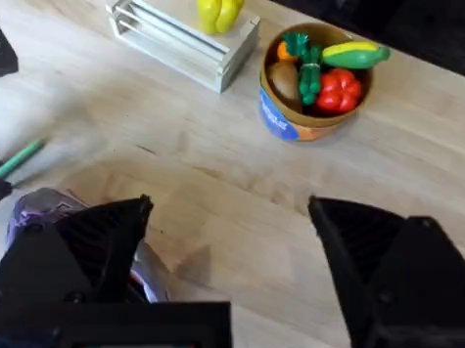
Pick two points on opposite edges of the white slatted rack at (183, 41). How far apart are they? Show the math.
Actual size ≈ 20.1 cm
Edges: (109, 21), (246, 56)
Apparent size = √((246 − 109)² + (56 − 21)²) = 141 px
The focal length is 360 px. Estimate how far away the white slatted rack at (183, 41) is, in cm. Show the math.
Depth = focal length × actual size ÷ apparent size = 360 × 20.1 ÷ 141 = 51.3 cm
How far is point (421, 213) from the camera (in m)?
0.483
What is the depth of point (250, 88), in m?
0.527
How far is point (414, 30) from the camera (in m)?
1.660
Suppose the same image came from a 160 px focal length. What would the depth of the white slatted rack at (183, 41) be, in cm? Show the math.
Depth = focal length × actual size ÷ apparent size = 160 × 20.1 ÷ 141 = 22.8 cm
